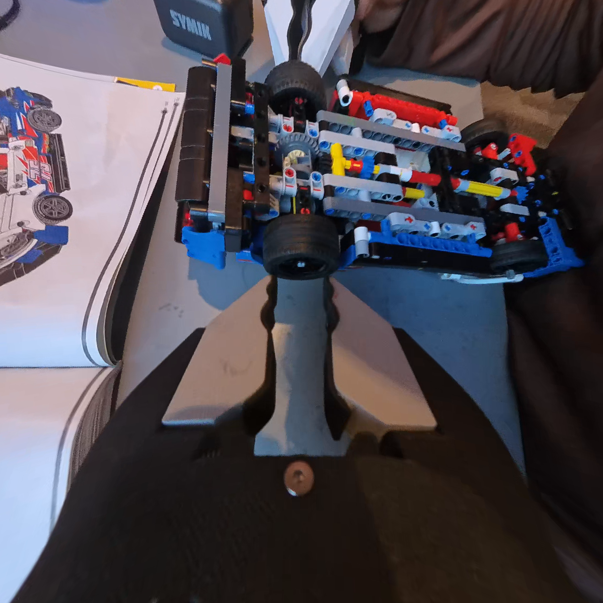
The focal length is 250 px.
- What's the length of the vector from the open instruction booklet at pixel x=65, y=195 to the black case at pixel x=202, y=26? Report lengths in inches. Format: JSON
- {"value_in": 7.8}
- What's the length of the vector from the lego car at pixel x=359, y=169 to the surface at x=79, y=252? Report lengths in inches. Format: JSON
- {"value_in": 7.4}
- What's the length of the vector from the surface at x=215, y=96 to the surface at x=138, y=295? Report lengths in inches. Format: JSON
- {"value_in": 5.5}
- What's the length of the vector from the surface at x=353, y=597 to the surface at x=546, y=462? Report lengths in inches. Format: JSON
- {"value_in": 9.1}
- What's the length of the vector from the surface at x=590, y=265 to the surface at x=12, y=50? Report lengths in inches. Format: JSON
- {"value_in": 20.0}
